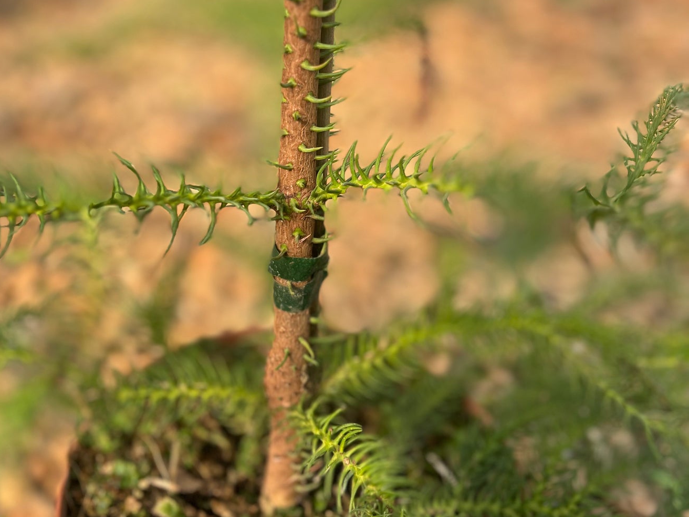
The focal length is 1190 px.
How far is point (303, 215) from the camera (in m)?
0.38
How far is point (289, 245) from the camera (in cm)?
38.2
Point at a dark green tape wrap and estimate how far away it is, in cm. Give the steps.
Position in the image: (293, 277)
Edge pixels: (279, 309), (320, 255)
Size in the image = sqrt((320 - 279)^2 + (309 - 255)^2) = 68 px
Actual size ≈ 2.2 cm
Depth = focal length * actual size / size in the image = 1190 * 2.2 / 68 = 38.5 cm
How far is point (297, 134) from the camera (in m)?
0.37
